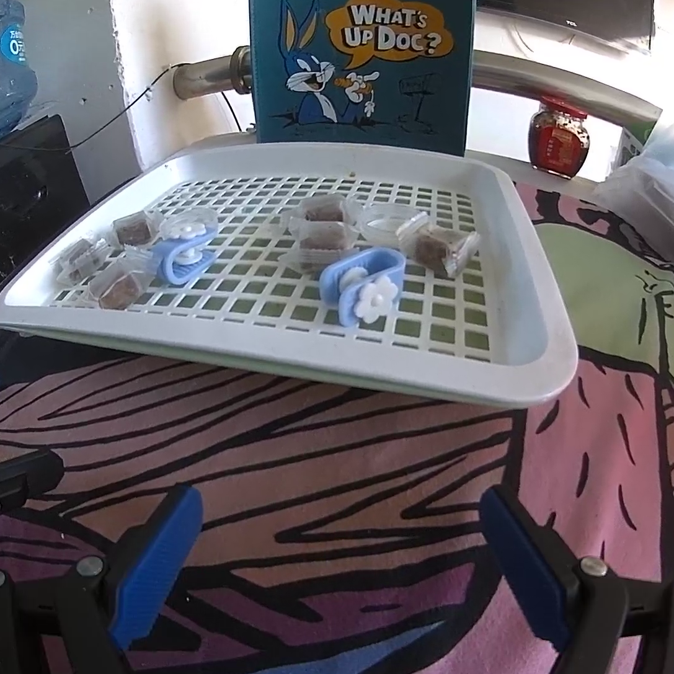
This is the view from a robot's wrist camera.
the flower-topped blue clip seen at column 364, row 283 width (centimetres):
4
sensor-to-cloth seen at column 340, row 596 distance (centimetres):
11
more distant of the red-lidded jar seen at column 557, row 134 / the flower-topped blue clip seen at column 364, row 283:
red-lidded jar
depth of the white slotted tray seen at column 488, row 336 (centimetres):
16
